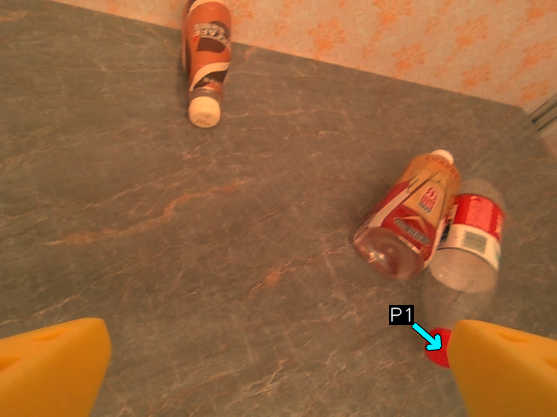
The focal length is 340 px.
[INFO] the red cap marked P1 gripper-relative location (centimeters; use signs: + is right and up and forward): [+13.3, -15.3, +13.7]
